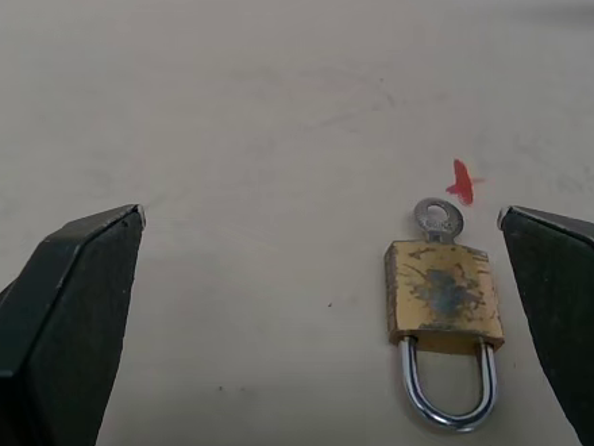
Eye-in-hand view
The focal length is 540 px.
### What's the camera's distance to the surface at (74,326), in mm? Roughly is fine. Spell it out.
Seventy millimetres.

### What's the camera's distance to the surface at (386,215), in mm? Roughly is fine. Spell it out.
One hundred thirty-eight millimetres.

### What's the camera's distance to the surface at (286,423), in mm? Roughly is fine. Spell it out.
One hundred three millimetres.

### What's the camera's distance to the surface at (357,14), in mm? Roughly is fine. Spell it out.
One hundred ninety-five millimetres.

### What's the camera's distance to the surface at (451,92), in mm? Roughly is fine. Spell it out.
One hundred seventy-two millimetres.

